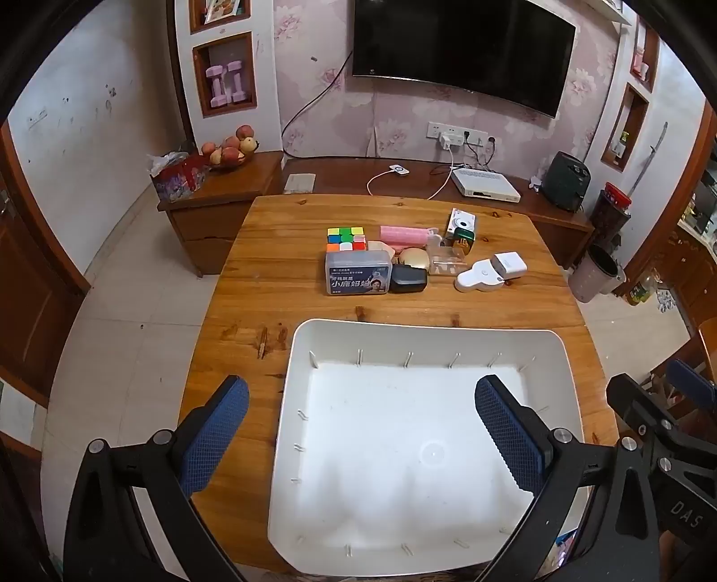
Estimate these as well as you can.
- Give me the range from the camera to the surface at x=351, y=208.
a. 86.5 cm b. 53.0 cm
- b
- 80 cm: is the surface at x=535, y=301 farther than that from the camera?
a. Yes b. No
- b
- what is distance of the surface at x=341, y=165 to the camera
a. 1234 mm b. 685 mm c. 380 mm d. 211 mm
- a
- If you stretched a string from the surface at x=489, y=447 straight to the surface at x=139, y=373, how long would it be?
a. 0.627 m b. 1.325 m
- b
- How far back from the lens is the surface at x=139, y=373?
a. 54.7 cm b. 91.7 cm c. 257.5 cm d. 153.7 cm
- b
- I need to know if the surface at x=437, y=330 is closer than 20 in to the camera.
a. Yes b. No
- a
